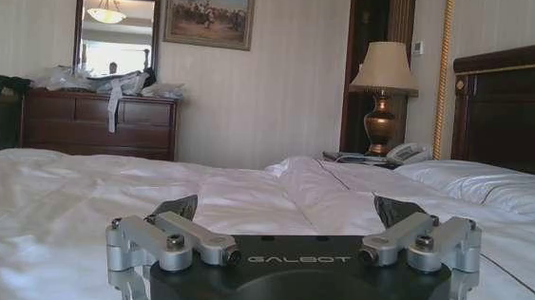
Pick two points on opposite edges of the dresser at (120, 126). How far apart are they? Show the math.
True span ≈ 116.4 cm
Edge pixels: (22, 119), (176, 130)
Apparent span = √((176 - 22)² + (130 - 119)²) = 154 px
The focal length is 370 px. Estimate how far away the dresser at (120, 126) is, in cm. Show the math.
Distance from the camera = focal length × true span / apparent span = 370 × 116.4 / 154 = 279.7 cm
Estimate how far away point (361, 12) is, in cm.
362.5
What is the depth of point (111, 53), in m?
3.322
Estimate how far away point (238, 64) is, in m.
3.575
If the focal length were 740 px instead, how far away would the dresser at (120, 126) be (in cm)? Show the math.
Distance from the camera = focal length × true span / apparent span = 740 × 116.4 / 154 = 559.3 cm
